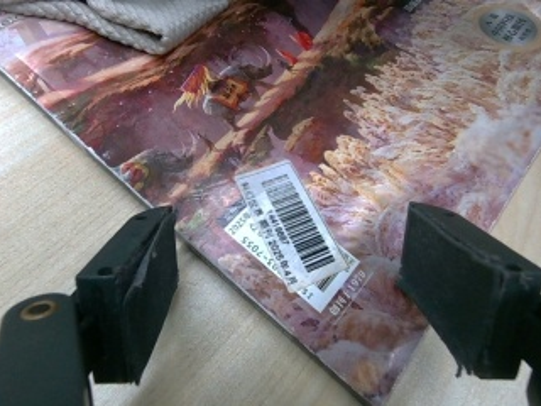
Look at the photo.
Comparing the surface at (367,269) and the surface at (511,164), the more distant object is the surface at (511,164).
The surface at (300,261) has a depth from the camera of 10 cm.
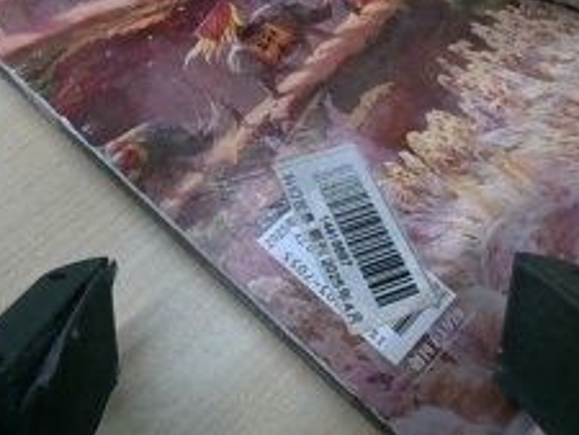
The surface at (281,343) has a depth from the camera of 11 cm.
